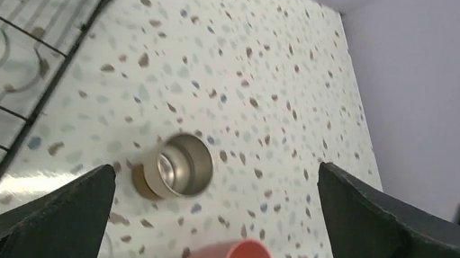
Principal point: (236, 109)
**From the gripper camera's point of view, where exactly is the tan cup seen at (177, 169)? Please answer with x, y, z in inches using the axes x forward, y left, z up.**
18.5, 3.1, -3.1

